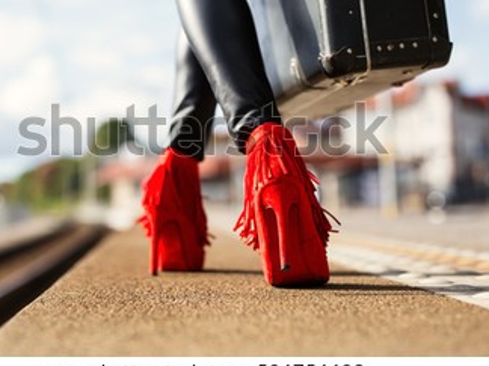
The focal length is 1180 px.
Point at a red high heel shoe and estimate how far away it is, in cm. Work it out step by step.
Location: (282, 211)
Edges: (263, 124), (299, 283)
Span in pixels = sqrt((299 - 263)**2 + (283 - 124)**2) = 163 px
Actual span ~ 21.0 cm
Distance = focal length * actual span / span in pixels = 1180 * 21.0 / 163 = 152.0 cm
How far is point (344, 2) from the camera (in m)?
1.515
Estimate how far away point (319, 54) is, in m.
1.542
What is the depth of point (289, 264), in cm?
149.3
